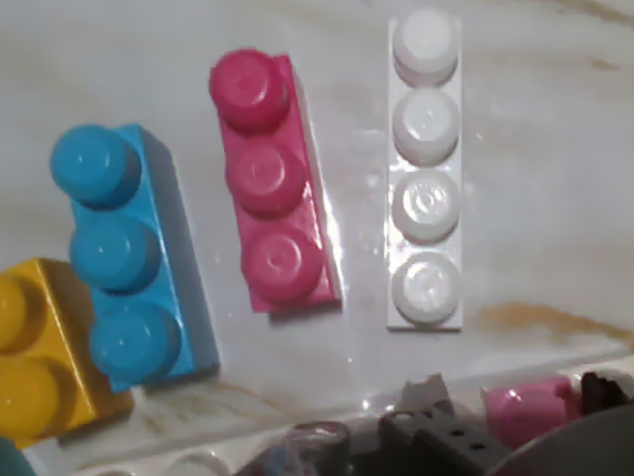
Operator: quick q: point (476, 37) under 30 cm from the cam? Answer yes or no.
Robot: Yes.
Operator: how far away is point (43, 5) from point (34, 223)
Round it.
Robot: 7 cm.
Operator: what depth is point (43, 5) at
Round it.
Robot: 23 cm.
